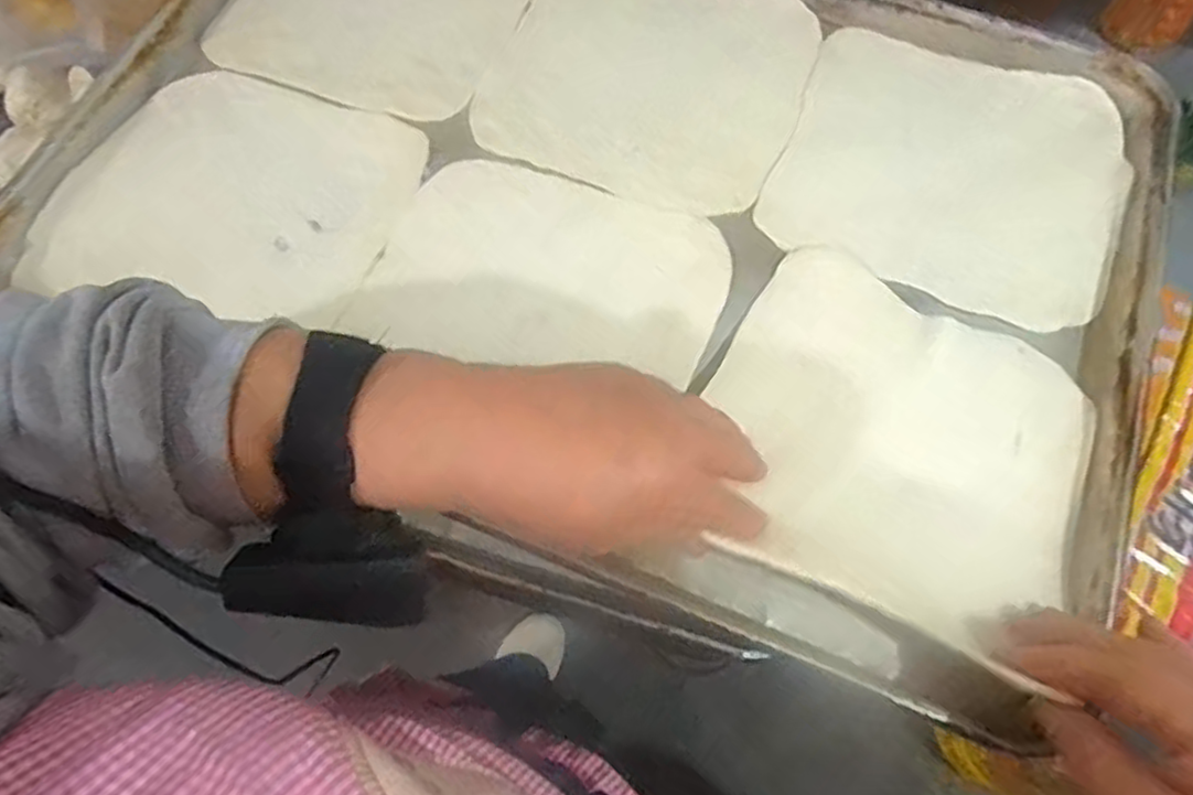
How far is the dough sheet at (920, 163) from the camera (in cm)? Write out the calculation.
Opposite edges: (797, 124), (1121, 221)
Actual size ≈ 20.0 cm
Size in pixels = √((1121 - 797)² + (221 - 124)²) = 338 px
Focal length ≈ 720 px
Depth = focal length · actual size / size in pixels = 720 · 20.0 / 338 = 42.6 cm
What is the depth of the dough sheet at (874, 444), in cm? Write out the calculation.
Opposite edges: (701, 392), (1063, 561)
Actual size ≈ 19.6 cm
Size in pixels = √((1063 - 701)² + (561 - 392)²) = 400 px
Depth = focal length · actual size / size in pixels = 720 · 19.6 / 400 = 35.3 cm
